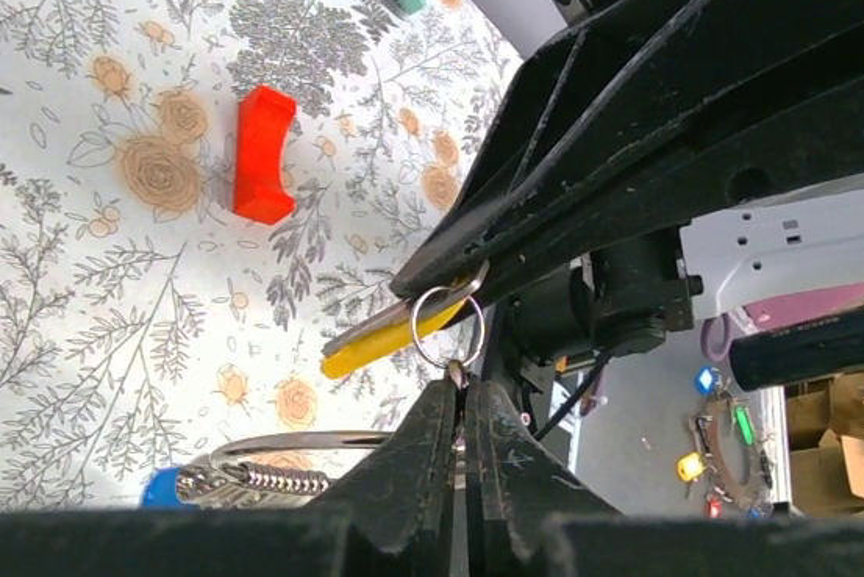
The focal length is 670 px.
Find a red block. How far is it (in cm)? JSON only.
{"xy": [266, 204], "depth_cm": 37.6}
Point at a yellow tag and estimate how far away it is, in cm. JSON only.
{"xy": [375, 344], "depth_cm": 15.9}
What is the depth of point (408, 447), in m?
0.10
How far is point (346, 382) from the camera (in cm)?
40.5
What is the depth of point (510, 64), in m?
0.66
